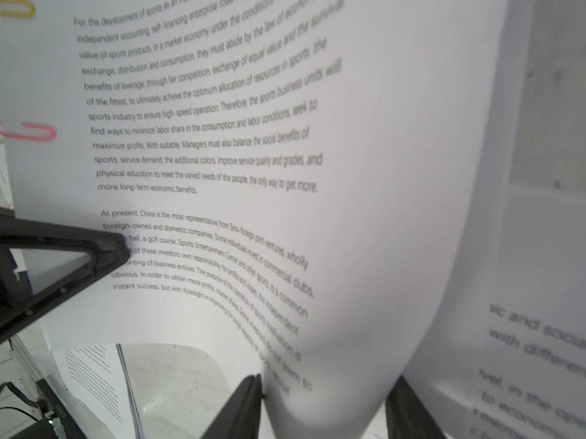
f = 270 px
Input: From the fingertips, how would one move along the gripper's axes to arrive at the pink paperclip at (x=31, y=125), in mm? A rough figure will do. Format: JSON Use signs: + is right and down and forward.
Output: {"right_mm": -144, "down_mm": -73, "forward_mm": 79}
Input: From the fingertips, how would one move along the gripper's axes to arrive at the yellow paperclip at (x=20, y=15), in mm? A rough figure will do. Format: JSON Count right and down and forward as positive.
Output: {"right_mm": -140, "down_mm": -116, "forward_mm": 91}
